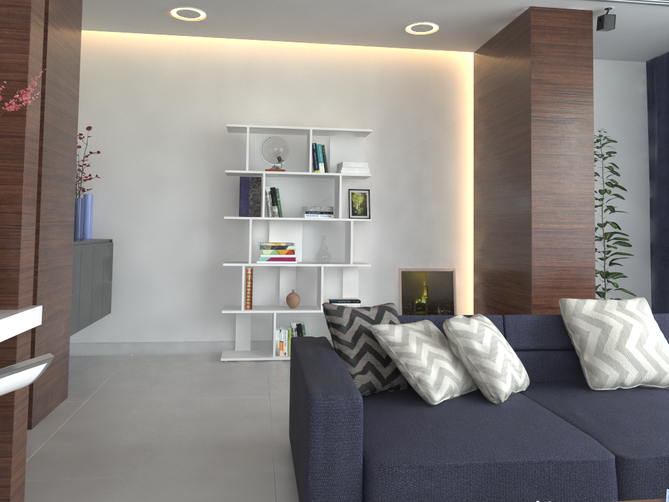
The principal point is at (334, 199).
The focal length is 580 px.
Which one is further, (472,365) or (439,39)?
(439,39)

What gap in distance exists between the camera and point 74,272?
362cm

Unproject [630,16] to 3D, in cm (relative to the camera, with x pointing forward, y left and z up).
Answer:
(410, -210, 130)

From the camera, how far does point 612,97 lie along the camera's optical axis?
512 centimetres

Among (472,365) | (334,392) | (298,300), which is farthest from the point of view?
(298,300)

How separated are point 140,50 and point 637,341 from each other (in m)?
4.07

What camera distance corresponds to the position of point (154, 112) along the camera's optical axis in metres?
4.70

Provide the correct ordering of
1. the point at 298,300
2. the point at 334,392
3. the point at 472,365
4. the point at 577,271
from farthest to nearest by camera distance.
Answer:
the point at 298,300 > the point at 577,271 > the point at 472,365 > the point at 334,392

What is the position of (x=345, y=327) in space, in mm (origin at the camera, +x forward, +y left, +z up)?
(2470, -46, -549)

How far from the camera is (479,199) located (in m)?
4.77

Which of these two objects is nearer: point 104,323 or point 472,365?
point 472,365

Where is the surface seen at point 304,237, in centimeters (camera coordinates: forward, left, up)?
(481, 25, -32)

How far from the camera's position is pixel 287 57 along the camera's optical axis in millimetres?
4870

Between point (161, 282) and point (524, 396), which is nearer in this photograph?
point (524, 396)

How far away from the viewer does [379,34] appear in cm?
454

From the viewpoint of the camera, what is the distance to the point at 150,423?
298cm

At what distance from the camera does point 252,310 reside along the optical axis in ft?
14.5

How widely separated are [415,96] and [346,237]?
1.37 m

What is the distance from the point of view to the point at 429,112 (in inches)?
197

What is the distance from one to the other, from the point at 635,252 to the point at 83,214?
4622mm

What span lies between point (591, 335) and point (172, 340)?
3217mm

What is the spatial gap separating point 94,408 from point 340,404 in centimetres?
204

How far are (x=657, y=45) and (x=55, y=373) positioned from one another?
4.97 metres
